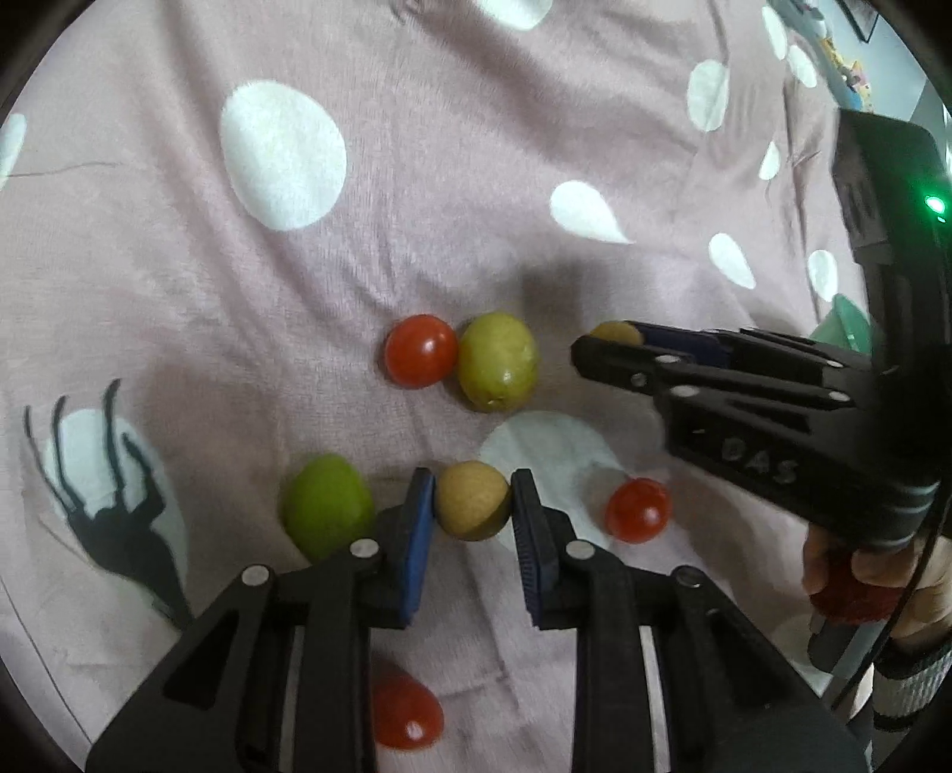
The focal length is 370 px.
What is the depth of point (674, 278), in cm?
20.7
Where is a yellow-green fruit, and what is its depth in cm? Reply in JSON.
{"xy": [470, 489], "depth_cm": 10.7}
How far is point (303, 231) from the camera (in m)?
0.126
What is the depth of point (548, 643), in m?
0.113
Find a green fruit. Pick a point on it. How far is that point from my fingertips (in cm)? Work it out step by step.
Where the fingertips would meet: pixel (475, 484), depth ≈ 13.1 cm
Green fruit: pixel (497, 366), depth ≈ 14.3 cm
Forward = object depth - fingertip depth = 14.3 - 13.1 = 1.2 cm
Right of the fingertips ≈ 0.9 cm
Down from the fingertips ≈ -4.4 cm
Total distance = √(forward² + right² + down²) = √(1.2² + 0.9² + (-4.4)²) = 4.6 cm
